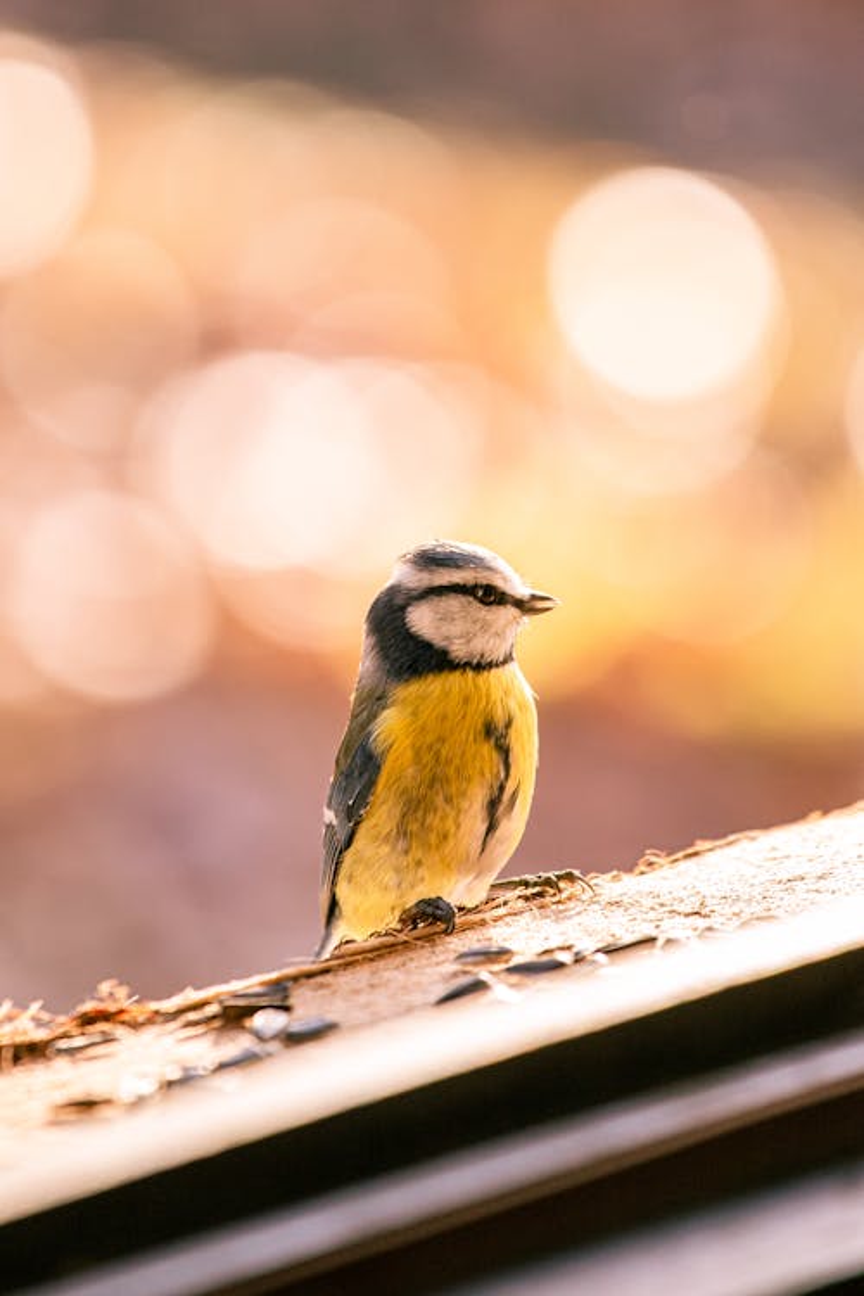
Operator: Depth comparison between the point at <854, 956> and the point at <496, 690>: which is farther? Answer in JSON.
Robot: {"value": "point at <496, 690>"}
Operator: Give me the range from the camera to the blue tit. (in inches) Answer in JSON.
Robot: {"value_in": 18.4}
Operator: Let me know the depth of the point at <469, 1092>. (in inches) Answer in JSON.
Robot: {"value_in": 11.8}
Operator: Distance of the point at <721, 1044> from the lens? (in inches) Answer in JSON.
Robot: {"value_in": 12.1}
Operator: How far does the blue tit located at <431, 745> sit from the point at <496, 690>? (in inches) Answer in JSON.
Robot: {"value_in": 0.7}
